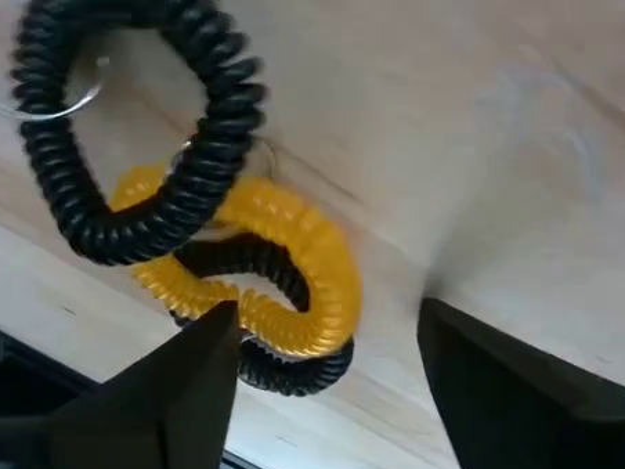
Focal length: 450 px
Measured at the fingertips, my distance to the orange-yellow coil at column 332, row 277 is 0.9 in.
